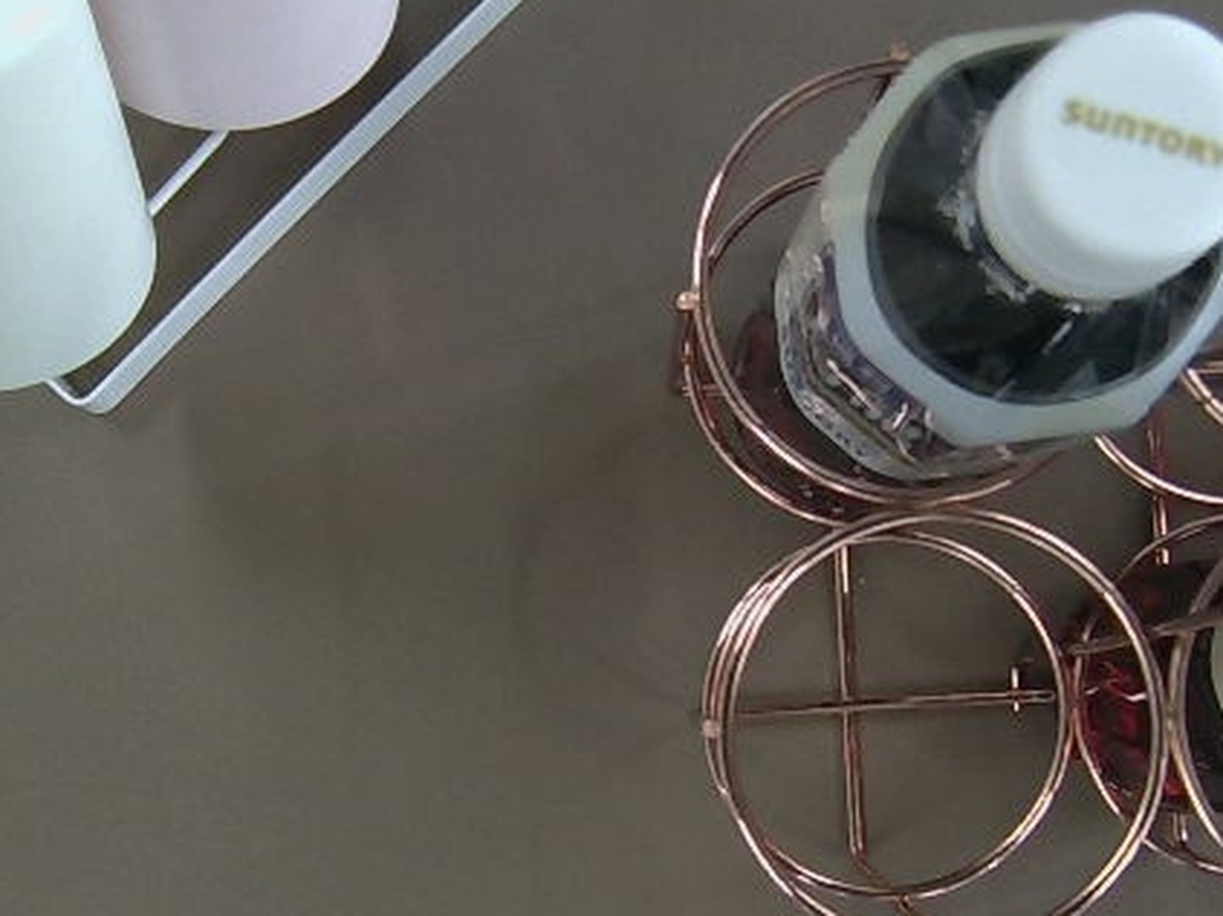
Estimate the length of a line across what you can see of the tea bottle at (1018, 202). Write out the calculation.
Physical size ≈ 5.6 cm
Edges: (997, 33), (1050, 446)
Apparent size = √((1050 − 997)² + (446 − 33)²) = 416 px
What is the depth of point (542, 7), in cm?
37.3
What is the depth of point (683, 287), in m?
0.372
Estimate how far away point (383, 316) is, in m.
0.372
